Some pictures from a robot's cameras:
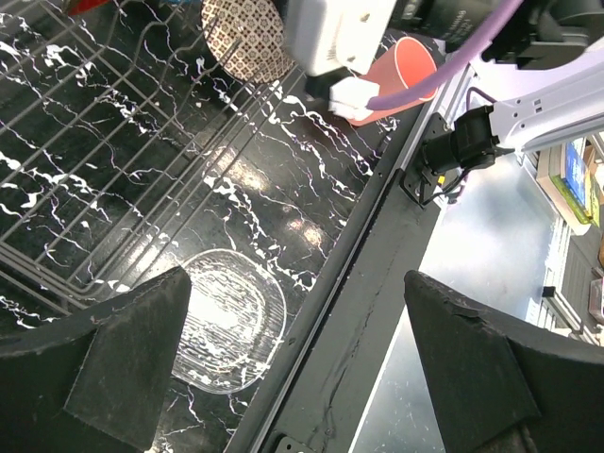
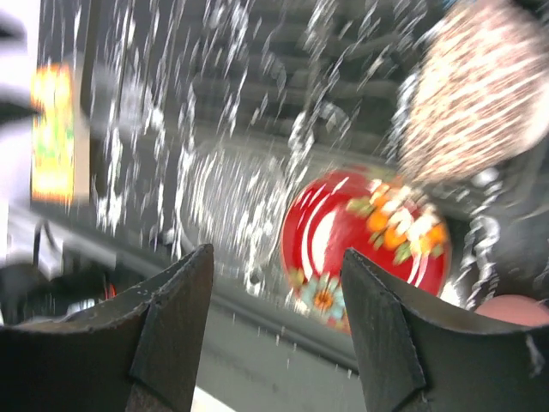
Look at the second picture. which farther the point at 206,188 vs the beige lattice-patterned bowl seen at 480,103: the point at 206,188
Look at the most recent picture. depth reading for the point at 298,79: 0.35 m
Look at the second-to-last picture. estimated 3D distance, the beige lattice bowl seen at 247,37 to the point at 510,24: 0.28 m
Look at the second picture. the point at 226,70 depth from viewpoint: 0.39 m
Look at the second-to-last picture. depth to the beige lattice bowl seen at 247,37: 0.42 m
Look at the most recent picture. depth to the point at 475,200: 0.28 m
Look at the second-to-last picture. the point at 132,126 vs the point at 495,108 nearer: the point at 132,126
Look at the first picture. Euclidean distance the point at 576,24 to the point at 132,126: 0.40 m
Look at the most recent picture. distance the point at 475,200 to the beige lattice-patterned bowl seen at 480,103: 0.08 m
